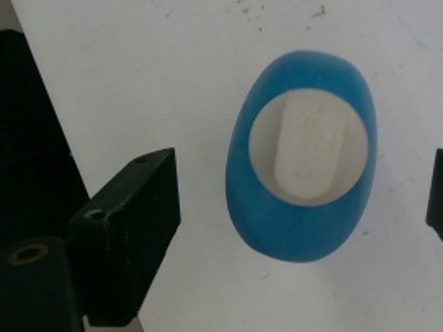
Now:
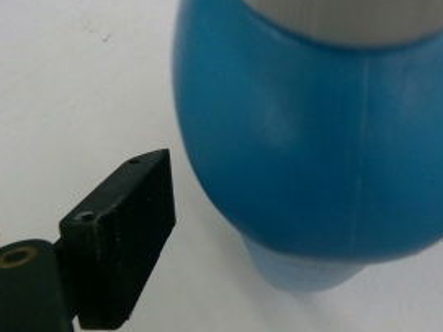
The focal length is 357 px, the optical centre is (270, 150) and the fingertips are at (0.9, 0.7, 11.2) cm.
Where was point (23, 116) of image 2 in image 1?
[99, 70]
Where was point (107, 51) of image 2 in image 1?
[167, 26]
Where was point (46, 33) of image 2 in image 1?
out of view
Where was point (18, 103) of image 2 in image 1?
[96, 58]
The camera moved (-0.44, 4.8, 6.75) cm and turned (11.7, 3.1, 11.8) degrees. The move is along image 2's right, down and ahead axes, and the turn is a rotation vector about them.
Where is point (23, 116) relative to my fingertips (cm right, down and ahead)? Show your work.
Match in image 1: (99, 70)
Lens distortion: small
Corrected for the turn = (99, 70) rotated by (-11.7, -3.1, -11.8) degrees = (72, 181)
Disparity in y = 181 - 116 = 65 px
Pixels from centre = 181 - 150 = 31 px
Depth = (focal length * move down - pixels from centre * move ahead) / disparity = (357 * 4.8 - 31 * 6.75) / 65 = (1713.6 - 209.25) / 65 = 1504.35 / 65 = 23.1 cm
Right of the camera ~ -16.2 cm
Down from the camera ~ -2.2 cm
From the fingertips = (right, down, depth) - fingertips = (-16.2, -2.2, 23.1) - (0.9, 0.7, 11.2) = (-17.1, -2.9, 11.9) cm
Between the fingers? no
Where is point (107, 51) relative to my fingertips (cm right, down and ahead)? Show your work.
Match in image 1: (167, 26)
Lens distortion: small
Corrected for the turn = (167, 26) rotated by (-11.7, -3.1, -11.8) degrees = (135, 126)
Disparity in y = 126 - 51 = 75 px
Pixels from centre = 126 - 150 = -24 px
Depth = (focal length * move down - pixels from centre * move ahead) / disparity = (357 * 4.8 - (-24) * 6.75) / 75 = (1713.6 - (-162)) / 75 = 1875.6 / 75 = 25.0 cm
Right of the camera = (x - centre x) * depth / focal length = (107 - 270) * 25.0 / 357 = -11.4 cm
Down from the camera = (y - centre y) * depth / focal length = (51 - 150) * 25.0 / 357 = -6.9 cm
From the fingertips = (right, down, depth) - fingertips = (-11.4, -6.9, 25.0) - (0.9, 0.7, 11.2) = (-12.3, -7.6, 13.8) cm
Between the fingers? no
